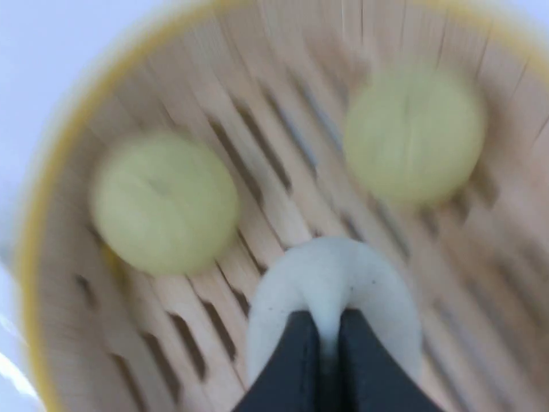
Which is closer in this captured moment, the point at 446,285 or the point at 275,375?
the point at 275,375

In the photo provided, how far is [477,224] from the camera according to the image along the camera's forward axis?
234 mm

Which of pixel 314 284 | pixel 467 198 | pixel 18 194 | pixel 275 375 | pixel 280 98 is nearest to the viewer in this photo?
pixel 275 375

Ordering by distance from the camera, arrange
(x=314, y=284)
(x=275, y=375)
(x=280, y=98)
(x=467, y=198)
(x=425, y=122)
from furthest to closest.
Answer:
(x=280, y=98)
(x=467, y=198)
(x=425, y=122)
(x=314, y=284)
(x=275, y=375)

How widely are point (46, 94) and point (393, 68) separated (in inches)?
8.21

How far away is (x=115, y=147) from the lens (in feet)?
0.791

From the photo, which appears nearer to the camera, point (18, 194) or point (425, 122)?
point (425, 122)

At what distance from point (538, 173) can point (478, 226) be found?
0.034m

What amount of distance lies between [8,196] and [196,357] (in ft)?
0.494

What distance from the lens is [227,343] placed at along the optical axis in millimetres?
235

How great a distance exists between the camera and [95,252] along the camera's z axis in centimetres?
24.6

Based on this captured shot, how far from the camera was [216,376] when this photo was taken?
9.08 inches

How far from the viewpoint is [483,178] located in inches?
9.39

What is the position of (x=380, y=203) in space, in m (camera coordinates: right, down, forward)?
(0.050, -0.001, 0.243)

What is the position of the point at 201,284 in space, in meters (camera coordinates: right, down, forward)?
(-0.034, 0.037, 0.244)

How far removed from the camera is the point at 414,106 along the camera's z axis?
21.3cm

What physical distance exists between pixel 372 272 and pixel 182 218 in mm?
115

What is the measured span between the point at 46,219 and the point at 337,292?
15.2cm

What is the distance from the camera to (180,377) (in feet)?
0.763

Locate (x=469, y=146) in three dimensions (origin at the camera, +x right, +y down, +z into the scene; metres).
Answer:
(0.083, -0.025, 0.217)

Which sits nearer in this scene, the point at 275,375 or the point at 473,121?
the point at 275,375

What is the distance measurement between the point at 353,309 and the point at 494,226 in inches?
5.70

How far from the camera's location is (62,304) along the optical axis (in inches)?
8.73
